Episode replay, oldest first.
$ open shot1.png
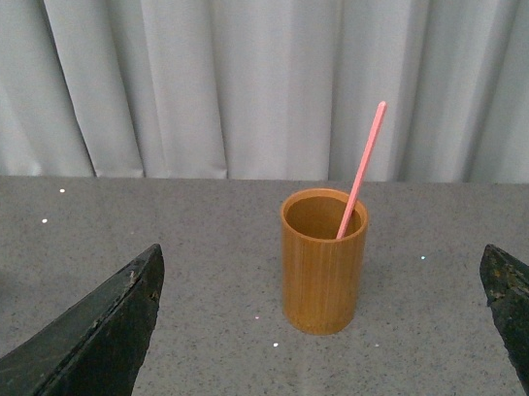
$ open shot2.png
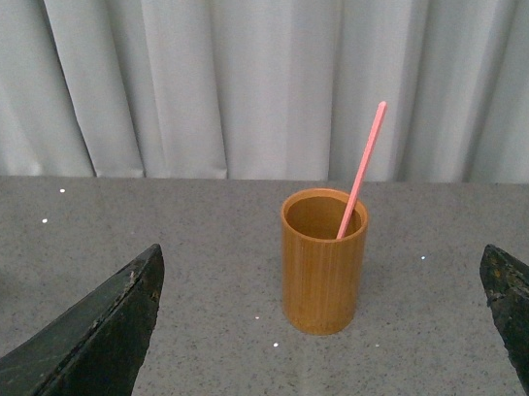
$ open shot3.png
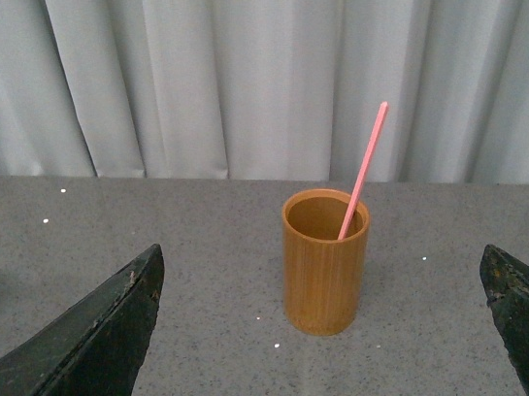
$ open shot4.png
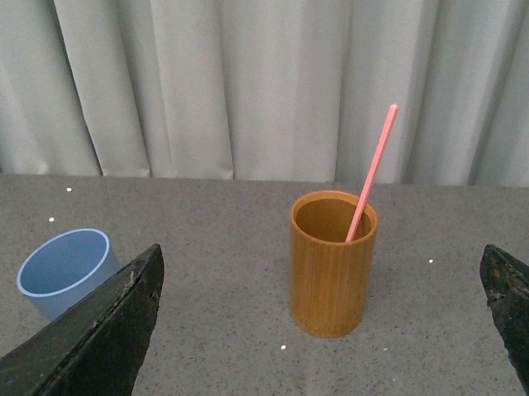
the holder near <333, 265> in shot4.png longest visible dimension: 148mm
